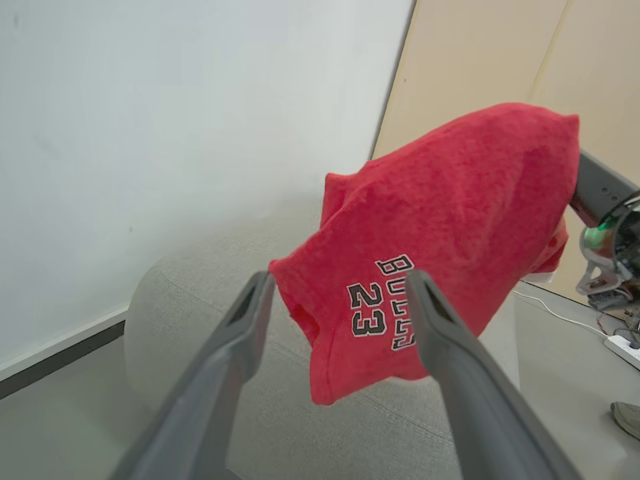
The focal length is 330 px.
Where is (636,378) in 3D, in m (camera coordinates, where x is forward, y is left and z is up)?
(0.928, -1.005, -0.438)

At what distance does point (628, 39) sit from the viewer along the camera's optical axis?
3.265 ft

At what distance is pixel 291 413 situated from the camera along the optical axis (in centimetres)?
35.6

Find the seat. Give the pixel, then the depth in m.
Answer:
(191, 314), 0.419 m

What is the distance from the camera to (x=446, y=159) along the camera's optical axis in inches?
7.27

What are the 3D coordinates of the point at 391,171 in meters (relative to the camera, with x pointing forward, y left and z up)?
(0.192, -0.042, 0.041)

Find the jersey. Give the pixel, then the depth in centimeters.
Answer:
(439,221), 18.4 centimeters

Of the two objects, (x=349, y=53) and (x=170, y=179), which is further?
(x=349, y=53)

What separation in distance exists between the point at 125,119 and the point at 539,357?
4.046 feet

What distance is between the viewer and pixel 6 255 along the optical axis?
494 millimetres

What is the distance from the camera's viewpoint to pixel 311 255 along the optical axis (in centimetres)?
20.5

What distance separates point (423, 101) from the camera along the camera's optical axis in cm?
138.3

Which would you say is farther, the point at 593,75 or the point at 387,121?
the point at 387,121

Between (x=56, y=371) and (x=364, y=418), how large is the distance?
64.3 cm

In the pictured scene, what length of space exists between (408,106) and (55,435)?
5.013ft

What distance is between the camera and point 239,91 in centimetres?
77.7

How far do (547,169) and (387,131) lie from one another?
56.05 inches

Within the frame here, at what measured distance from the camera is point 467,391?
0.209ft

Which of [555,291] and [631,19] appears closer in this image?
[631,19]

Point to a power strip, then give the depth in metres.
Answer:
(637, 353), 0.982 metres
